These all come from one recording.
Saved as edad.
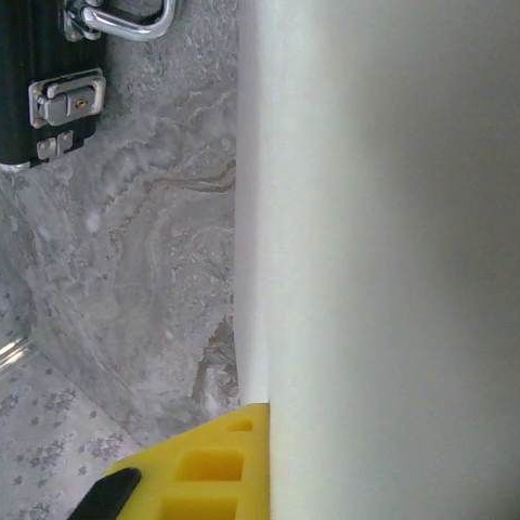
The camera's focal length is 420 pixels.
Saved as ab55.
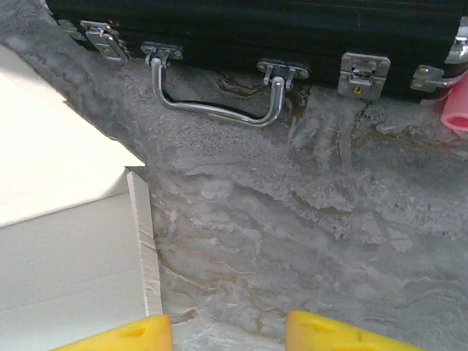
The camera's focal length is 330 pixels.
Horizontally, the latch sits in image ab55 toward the right.
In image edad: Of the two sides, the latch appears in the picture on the left.
